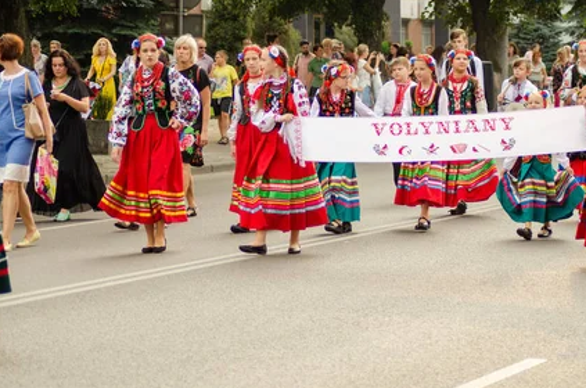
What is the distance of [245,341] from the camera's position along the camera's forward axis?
9557mm

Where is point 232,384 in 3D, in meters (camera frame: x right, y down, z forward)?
(-0.29, 0.92, 8.28)

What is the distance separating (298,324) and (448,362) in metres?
1.49

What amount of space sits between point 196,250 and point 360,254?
1.43 meters

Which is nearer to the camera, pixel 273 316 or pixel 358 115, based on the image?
pixel 273 316

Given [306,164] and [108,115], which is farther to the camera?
[108,115]

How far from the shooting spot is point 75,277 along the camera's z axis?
41.3 ft

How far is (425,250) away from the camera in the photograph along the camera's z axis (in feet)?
46.7

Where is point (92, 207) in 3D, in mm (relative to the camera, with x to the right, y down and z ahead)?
(-2078, 136, 17760)

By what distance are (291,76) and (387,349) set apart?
5.42 meters

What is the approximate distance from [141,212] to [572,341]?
203 inches

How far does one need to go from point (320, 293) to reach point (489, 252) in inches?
111

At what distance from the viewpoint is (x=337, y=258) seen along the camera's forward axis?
13665 mm

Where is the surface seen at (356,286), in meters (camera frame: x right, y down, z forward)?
(0.44, 0.64, 11.95)

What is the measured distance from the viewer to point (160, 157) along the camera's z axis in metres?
13.8

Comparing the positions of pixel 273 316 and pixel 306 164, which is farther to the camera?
pixel 306 164

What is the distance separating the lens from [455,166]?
1671 centimetres

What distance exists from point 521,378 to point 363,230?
747 cm

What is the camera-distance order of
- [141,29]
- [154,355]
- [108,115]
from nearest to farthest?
[154,355]
[108,115]
[141,29]

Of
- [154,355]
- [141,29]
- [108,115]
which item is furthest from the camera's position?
[141,29]

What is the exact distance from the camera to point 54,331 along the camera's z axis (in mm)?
9981

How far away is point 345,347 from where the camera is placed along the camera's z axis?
936cm

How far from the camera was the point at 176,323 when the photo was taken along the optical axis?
1026 cm
